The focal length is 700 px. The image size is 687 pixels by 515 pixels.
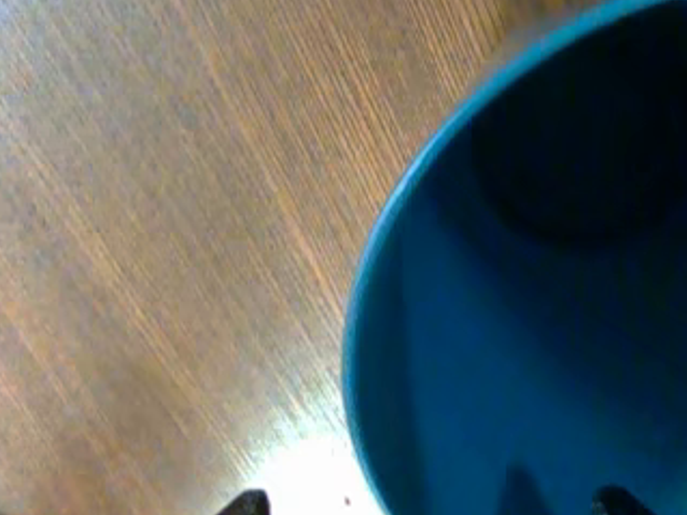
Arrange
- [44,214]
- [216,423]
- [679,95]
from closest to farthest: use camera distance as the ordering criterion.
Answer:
1. [679,95]
2. [44,214]
3. [216,423]

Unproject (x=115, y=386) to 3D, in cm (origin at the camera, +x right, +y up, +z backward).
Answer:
(-9.3, -5.4, -30.3)

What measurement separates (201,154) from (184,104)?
0.058ft

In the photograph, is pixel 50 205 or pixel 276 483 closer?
pixel 50 205

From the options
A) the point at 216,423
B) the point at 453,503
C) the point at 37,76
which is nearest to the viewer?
the point at 453,503

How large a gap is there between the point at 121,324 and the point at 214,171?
7.8 centimetres

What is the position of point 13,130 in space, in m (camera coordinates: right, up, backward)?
(-0.116, 0.045, -0.269)

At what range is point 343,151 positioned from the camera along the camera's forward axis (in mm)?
245

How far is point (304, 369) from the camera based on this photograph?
28.1 centimetres

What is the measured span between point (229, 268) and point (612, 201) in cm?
14.2

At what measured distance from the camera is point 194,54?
0.800ft

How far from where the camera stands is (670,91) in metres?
0.210

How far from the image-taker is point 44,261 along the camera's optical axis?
28.7 centimetres

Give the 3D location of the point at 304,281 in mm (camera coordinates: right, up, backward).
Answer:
(-14, -9, -266)

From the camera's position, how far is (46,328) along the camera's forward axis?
29.9 cm

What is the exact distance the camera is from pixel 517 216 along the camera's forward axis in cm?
23.5

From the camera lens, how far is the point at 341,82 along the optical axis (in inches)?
9.30

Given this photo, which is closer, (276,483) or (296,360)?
(296,360)

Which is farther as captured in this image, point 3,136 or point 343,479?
point 343,479

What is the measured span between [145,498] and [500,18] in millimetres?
252

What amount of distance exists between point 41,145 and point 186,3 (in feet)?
0.253

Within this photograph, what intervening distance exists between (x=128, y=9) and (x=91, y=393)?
0.156 meters

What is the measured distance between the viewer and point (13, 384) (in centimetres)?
31.3
